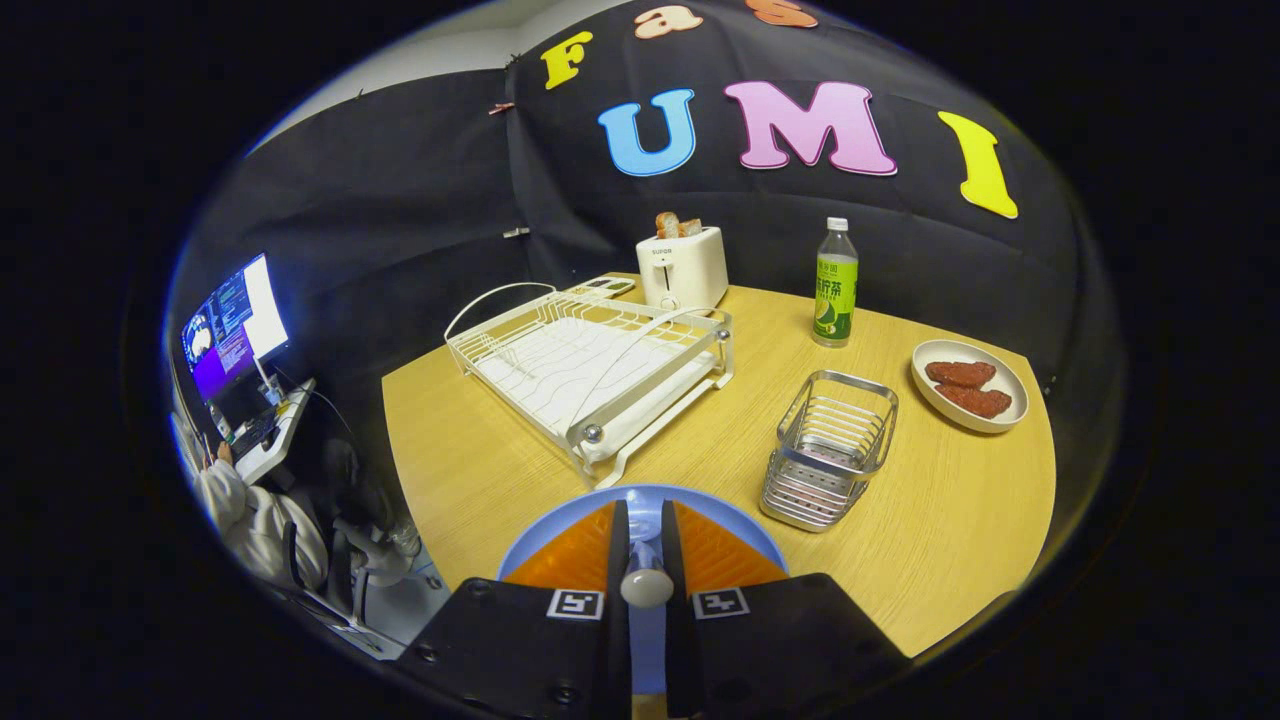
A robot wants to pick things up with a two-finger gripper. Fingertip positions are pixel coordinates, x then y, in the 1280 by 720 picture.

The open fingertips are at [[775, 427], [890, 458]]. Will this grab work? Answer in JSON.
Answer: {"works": true}

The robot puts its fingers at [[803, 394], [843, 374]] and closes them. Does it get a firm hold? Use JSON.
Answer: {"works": false, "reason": "finger_hits_object"}

